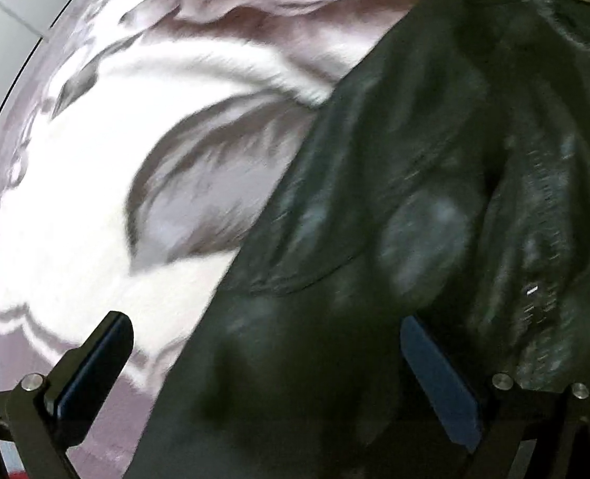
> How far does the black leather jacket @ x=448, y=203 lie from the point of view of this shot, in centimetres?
Estimated at 15.6 centimeters.
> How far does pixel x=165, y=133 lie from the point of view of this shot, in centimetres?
Estimated at 26.0 centimeters.
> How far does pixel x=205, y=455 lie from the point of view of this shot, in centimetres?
Estimated at 16.5 centimeters.
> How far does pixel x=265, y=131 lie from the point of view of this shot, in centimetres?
Estimated at 21.6 centimeters.
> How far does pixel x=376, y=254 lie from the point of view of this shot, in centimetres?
Estimated at 16.7 centimeters.
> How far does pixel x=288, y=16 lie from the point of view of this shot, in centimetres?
Estimated at 25.3 centimeters.
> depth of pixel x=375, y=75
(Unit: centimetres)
That's 18.5 centimeters.
